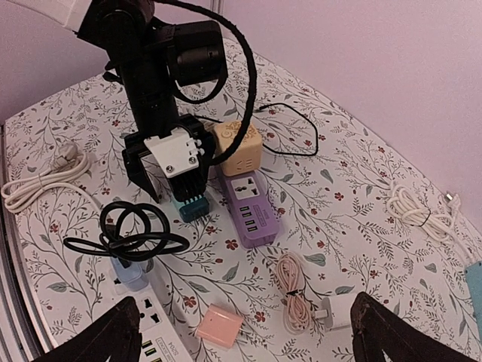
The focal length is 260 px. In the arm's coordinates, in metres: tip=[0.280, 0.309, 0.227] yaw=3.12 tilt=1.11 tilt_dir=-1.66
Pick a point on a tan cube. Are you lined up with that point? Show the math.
Tan cube: pixel (245, 161)
Spot straight below the gripper: (223, 337)
Gap right in the picture ≈ 0.023 m
Gap up in the picture ≈ 0.221 m
Picture right, in the arm's axes = (cos(yaw), sin(yaw)) = (cos(3.12), sin(3.12)) = (-1.000, 0.022)
Picture up, in the arm's axes = (-sin(yaw), cos(yaw)) = (-0.022, -1.000)
Move = gap right × picture right + gap up × picture up = 0.023 × (-1.000, 0.022) + 0.221 × (-0.022, -1.000) = (-0.028, -0.220) m
New position = tip + move = (0.280, 0.309) + (-0.028, -0.220) = (0.252, 0.089) m
Length of the move = √((-0.028)² + (-0.220)²) = 0.222 m
Lined up (within 0.02 m)? 0.222 ≥ 0.02, so no
